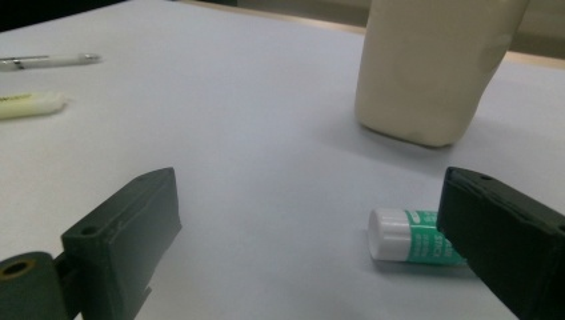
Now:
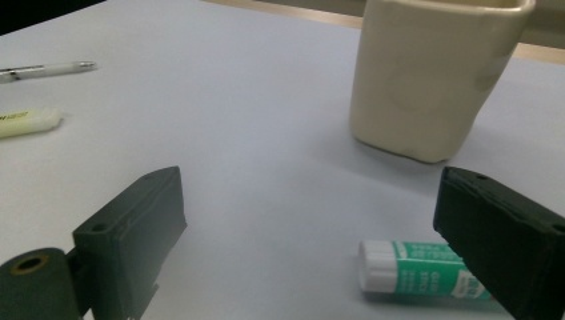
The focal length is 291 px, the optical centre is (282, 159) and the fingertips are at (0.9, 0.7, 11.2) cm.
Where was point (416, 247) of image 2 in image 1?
[429, 213]
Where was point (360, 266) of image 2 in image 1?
[371, 236]
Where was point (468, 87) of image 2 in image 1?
[471, 67]
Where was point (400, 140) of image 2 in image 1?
[406, 124]
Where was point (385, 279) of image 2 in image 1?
[399, 244]
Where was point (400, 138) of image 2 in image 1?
[406, 120]
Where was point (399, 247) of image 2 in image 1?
[411, 213]
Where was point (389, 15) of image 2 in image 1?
out of view
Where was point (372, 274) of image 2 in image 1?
[385, 238]
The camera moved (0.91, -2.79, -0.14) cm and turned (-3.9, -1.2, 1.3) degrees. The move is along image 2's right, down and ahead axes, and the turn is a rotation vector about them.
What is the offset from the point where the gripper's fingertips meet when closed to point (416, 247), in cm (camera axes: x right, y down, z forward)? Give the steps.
Match in image 1: (429, 213)
Lens distortion: small
With the camera's turn undone = (429, 213) rotated by (3.9, 1.2, -1.3) degrees = (436, 190)
Disparity in y = 190 - 247 = -57 px
Pixels from centre = 190 - 159 = 31 px
Depth = (focal length * move down - pixels from centre * move ahead) / disparity = (291 * (-2.79) - 31 * (-0.14)) / (-57) = (-811.89 - (-4.34)) / (-57) = -807.55 / (-57) = 14.2 cm
Right of the camera = (x - centre x) * depth / focal length = (416 - 282) * 14.2 / 291 = 6.5 cm
Down from the camera = (y - centre y) * depth / focal length = (247 - 159) * 14.2 / 291 = 4.3 cm
From the fingertips = (right, down, depth) - fingertips = (6.5, 4.3, 14.2) - (0.9, 0.7, 11.2) = (5.6, 3.6, 3.0) cm
Is that point where the fingertips would close? no
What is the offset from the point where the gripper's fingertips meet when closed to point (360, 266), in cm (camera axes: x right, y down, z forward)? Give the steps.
Match in image 1: (371, 236)
Lens distortion: small
With the camera's turn undone = (371, 236) rotated by (3.9, 1.2, -1.3) degrees = (378, 214)
Disparity in y = 214 - 266 = -52 px
Pixels from centre = 214 - 159 = 55 px
Depth = (focal length * move down - pixels from centre * move ahead) / disparity = (291 * (-2.79) - 55 * (-0.14)) / (-52) = (-811.89 - (-7.7)) / (-52) = -804.19 / (-52) = 15.5 cm
Right of the camera = (x - centre x) * depth / focal length = (360 - 282) * 15.5 / 291 = 4.2 cm
Down from the camera = (y - centre y) * depth / focal length = (266 - 159) * 15.5 / 291 = 5.7 cm
From the fingertips = (right, down, depth) - fingertips = (4.2, 5.7, 15.5) - (0.9, 0.7, 11.2) = (3.3, 5.0, 4.3) cm
Is that point where the fingertips would close? no
